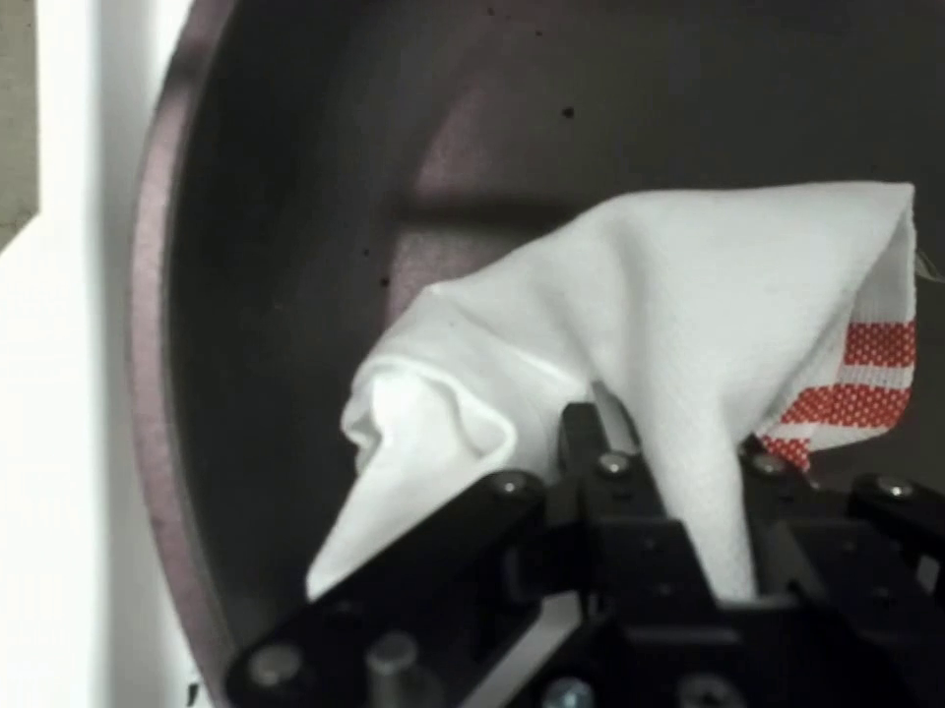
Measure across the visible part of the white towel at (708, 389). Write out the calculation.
Physical size ≈ 12.5 cm
Edges: (353, 389), (908, 390)
Size in the image = √((908 − 353)² + (390 − 389)²) = 555 px
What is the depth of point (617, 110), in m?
0.201
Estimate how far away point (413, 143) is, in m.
0.189
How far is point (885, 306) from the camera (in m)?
0.162
